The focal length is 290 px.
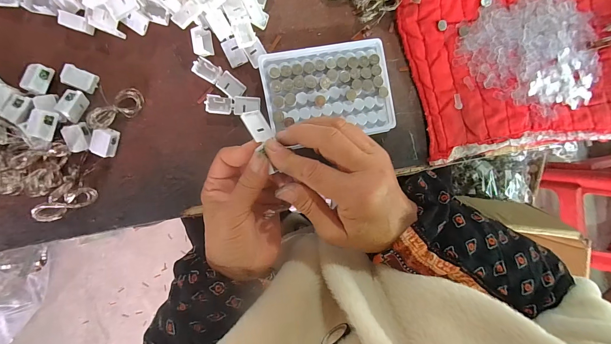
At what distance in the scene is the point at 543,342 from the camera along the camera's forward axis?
182mm

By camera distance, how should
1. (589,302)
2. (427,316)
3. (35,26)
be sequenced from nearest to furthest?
(427,316) → (589,302) → (35,26)

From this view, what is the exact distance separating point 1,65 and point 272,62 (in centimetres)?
25.6

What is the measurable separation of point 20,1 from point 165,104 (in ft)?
0.518

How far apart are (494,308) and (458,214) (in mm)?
79

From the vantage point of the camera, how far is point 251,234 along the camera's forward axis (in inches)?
9.65

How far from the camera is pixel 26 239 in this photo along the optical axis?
292mm

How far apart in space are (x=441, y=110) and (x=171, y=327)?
35.5cm

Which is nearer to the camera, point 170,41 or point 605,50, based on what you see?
point 170,41

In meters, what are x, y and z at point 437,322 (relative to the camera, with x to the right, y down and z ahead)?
(0.091, 0.103, 0.201)

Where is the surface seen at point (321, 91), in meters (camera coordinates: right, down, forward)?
(0.016, -0.082, 0.300)

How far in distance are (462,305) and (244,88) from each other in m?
0.277

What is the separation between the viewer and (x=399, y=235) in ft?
0.774

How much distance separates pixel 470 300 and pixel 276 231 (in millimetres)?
166

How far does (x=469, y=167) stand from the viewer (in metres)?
0.776

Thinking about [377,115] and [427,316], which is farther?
[377,115]

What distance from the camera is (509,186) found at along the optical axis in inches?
30.59

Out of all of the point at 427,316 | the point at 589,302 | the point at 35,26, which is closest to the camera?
the point at 427,316

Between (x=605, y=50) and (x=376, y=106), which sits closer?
(x=376, y=106)

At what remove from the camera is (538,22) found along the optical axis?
1.127 feet

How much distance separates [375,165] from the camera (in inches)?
8.52

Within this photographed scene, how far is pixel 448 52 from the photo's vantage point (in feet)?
1.111

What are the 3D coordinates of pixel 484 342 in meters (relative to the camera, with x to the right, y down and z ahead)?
(0.118, 0.112, 0.192)
